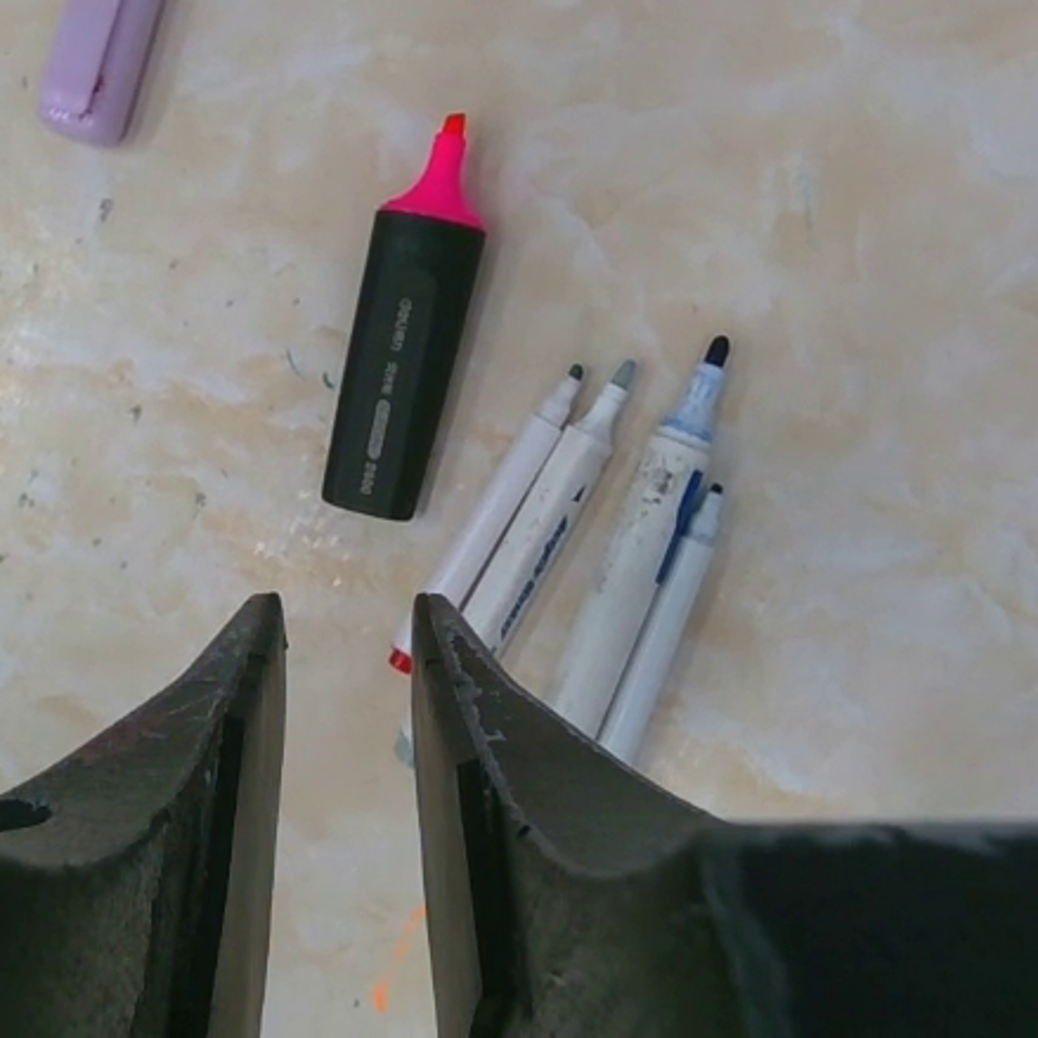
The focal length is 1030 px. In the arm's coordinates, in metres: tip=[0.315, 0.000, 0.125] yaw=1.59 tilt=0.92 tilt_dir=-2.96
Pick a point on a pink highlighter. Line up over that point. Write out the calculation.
Pink highlighter: pixel (100, 46)
Spot straight below the gripper: (447, 572)
Error right in the image ≈ -0.087 m
Error up in the image ≈ 0.134 m
Image right, in the arm's axes = (cos(yaw), sin(yaw)) = (cos(1.59), sin(1.59)) = (-0.019, 1.000)
Image up, in the arm's axes = (-sin(yaw), cos(yaw)) = (-1.000, -0.019)
Move = error right · image right + error up · image up = -0.087 · (-0.019, 1.000) + 0.134 · (-1.000, -0.019) = (-0.132, -0.090) m
Target = tip + move = (0.315, 0.000) + (-0.132, -0.090) = (0.183, -0.090) m
Length of the move = √((-0.132)² + (-0.090)²) = 0.160 m
Lined up already (within 0.02 m)? 0.160 ≥ 0.02, so no
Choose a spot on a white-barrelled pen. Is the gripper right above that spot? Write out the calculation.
White-barrelled pen: pixel (658, 646)
Spot straight below the gripper: (447, 572)
Error right in the image ≈ 0.052 m
Error up in the image ≈ -0.016 m
Image right, in the arm's axes = (cos(yaw), sin(yaw)) = (cos(1.59), sin(1.59)) = (-0.019, 1.000)
Image up, in the arm's axes = (-sin(yaw), cos(yaw)) = (-1.000, -0.019)
Move = error right · image right + error up · image up = 0.052 · (-0.019, 1.000) + (-0.016) · (-1.000, -0.019) = (0.015, 0.052) m
Target = tip + move = (0.315, 0.000) + (0.015, 0.052) = (0.330, 0.052) m
Length of the move = √(0.015² + 0.052²) = 0.054 m
Lined up (within 0.02 m)? 0.054 ≥ 0.02, so no
